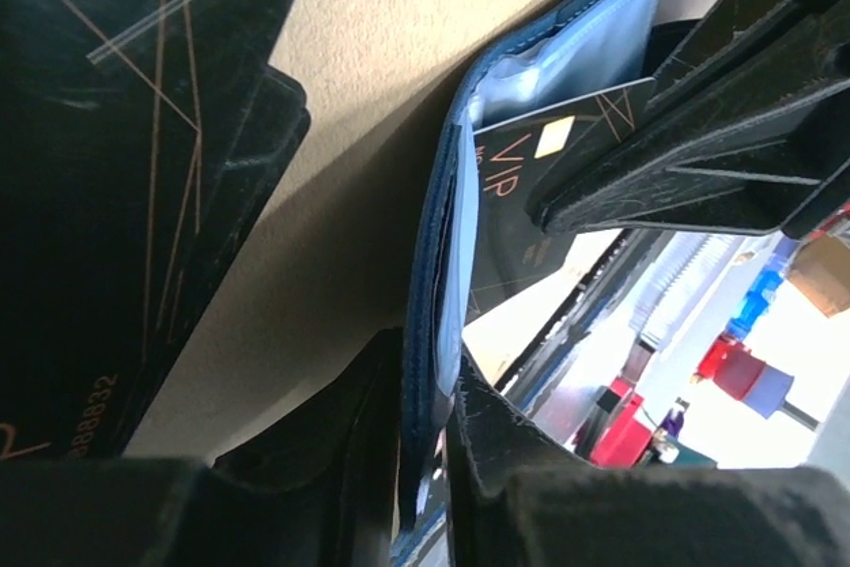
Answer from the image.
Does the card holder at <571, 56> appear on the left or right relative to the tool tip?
right
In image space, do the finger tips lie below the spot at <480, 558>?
no
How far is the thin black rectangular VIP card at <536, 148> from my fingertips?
5.6 centimeters
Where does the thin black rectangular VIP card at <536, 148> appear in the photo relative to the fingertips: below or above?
above
